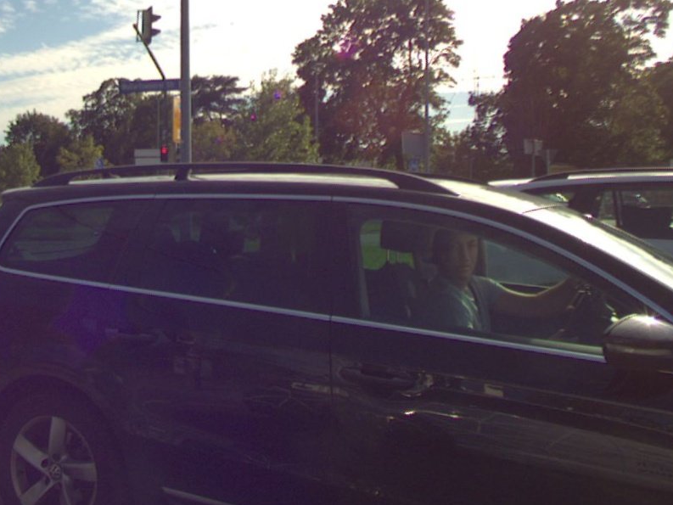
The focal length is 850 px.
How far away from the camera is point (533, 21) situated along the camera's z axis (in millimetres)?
68092

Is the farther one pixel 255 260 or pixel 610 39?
pixel 610 39

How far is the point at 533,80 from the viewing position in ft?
216

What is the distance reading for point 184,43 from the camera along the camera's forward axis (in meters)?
13.4

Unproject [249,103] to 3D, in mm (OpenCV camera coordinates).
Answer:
(-4025, -6715, 39466)

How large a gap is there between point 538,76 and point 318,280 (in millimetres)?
63894

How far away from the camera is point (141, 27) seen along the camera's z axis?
2145 centimetres

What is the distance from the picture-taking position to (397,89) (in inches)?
3008

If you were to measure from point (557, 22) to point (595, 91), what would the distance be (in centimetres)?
768

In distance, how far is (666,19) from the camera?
6189cm

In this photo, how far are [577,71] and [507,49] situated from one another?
7.73 metres

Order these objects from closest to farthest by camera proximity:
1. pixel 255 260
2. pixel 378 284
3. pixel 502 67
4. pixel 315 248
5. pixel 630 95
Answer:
pixel 315 248
pixel 378 284
pixel 255 260
pixel 630 95
pixel 502 67

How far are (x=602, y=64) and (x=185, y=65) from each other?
50.9m

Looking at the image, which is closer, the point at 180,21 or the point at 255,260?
the point at 255,260

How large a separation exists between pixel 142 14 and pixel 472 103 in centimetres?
5013

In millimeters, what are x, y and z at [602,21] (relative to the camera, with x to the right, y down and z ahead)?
(17443, -15213, 61369)

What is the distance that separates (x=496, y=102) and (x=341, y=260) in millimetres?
68100

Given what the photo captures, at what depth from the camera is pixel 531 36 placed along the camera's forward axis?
219 ft

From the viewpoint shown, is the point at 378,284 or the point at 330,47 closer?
the point at 378,284

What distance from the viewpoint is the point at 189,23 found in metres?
13.3

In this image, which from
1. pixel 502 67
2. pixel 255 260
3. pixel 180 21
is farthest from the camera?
pixel 502 67

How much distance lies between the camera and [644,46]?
61.1 metres

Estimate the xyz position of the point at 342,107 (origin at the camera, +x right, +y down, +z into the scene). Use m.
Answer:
(0.41, -12.28, 74.95)
